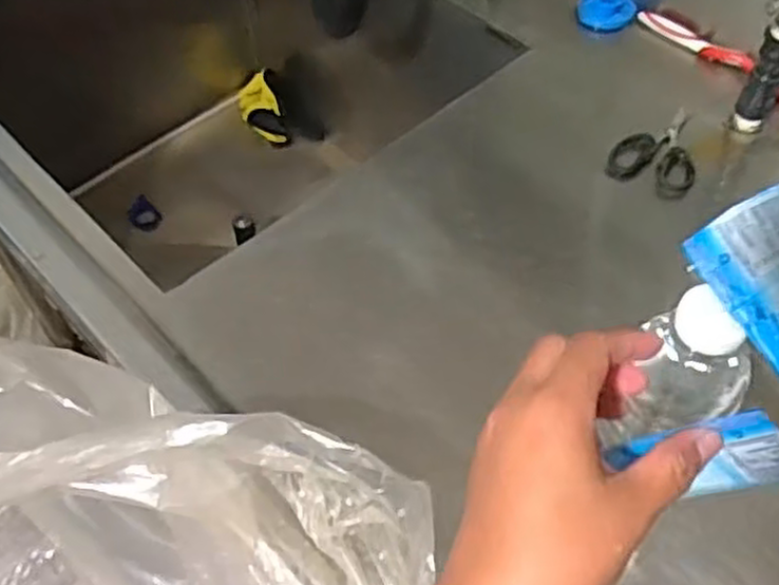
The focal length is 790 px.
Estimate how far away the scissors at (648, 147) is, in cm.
68.8
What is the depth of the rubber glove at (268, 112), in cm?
121.5
